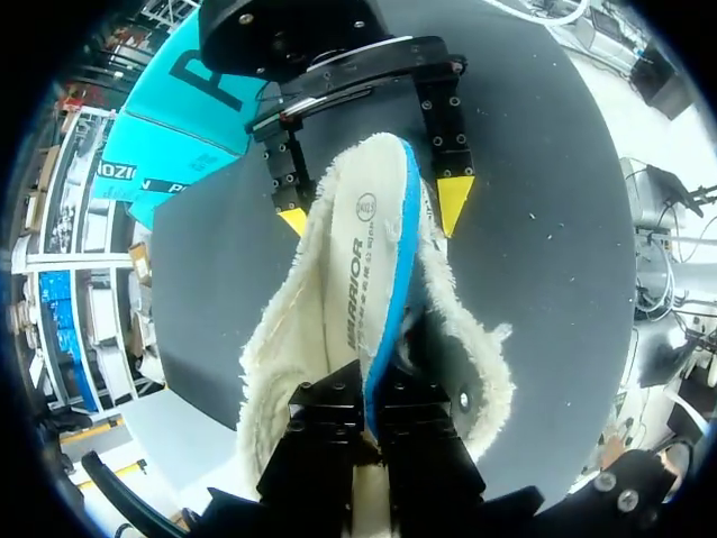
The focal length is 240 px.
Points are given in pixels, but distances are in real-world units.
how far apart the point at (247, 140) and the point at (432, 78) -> The distance is about 21.3 centimetres.
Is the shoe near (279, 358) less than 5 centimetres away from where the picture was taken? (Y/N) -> N
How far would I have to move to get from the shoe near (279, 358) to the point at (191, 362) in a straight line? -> approx 30.0 centimetres
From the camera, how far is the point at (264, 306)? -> It's roughly 20.4 centimetres from the lens.
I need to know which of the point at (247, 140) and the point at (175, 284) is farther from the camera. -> The farther one is the point at (175, 284).
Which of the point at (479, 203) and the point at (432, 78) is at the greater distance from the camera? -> The point at (479, 203) is the farther one.
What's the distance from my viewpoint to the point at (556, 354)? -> The depth is 11.6 centimetres.
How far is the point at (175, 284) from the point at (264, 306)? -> Approximately 20.1 centimetres.
